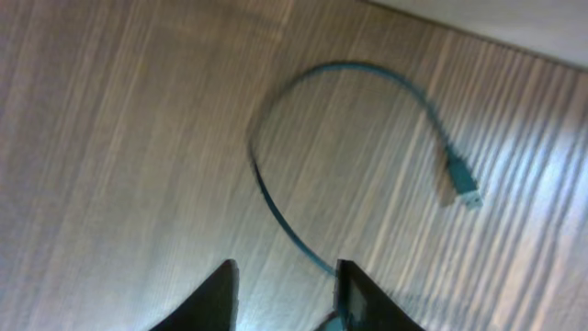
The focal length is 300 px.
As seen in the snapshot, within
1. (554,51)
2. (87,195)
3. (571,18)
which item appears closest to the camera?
(571,18)

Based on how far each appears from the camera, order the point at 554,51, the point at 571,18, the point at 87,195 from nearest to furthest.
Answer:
the point at 571,18 < the point at 554,51 < the point at 87,195

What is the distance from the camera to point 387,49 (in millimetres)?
227

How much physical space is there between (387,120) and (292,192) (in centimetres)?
9.2

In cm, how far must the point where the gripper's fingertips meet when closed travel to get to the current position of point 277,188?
14.5

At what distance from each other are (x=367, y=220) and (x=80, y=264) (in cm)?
24.5

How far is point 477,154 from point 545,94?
67 millimetres

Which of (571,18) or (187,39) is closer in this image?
(571,18)

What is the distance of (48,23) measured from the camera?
0.789 feet

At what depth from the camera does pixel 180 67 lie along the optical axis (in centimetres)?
23.7

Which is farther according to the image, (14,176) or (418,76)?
(14,176)

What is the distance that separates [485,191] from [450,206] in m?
0.029

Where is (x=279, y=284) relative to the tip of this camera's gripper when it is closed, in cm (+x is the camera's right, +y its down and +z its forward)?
(-0.9, 6.3, 14.9)

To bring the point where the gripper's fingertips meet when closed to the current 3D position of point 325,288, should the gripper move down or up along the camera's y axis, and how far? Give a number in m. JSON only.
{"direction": "down", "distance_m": 0.065}

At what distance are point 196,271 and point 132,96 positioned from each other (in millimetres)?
153

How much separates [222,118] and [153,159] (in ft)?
0.219

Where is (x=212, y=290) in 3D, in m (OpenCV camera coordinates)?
(-0.019, 0.030, 0.071)

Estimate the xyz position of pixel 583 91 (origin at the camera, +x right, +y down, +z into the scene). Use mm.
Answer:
(219, -55, 221)

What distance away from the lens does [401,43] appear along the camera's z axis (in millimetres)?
226

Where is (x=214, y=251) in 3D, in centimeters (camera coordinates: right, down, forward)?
(-6.3, 7.1, 24.5)

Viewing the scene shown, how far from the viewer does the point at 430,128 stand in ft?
0.750

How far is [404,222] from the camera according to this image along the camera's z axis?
0.235 metres

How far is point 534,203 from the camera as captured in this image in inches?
8.99

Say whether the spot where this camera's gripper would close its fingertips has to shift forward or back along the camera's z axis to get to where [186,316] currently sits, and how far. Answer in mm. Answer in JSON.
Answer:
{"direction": "back", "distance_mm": 35}

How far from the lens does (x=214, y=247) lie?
0.245 meters

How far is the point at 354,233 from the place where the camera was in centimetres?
23.7
